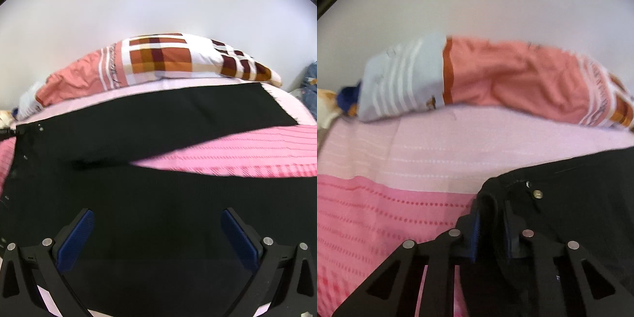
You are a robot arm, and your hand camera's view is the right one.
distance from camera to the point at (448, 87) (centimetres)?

20.2 centimetres

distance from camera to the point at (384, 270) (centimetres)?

4.7 centimetres

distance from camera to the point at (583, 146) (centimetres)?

23.3 centimetres

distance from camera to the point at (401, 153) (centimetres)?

18.0 centimetres

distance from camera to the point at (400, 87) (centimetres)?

18.3 centimetres

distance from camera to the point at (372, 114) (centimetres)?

19.1 centimetres

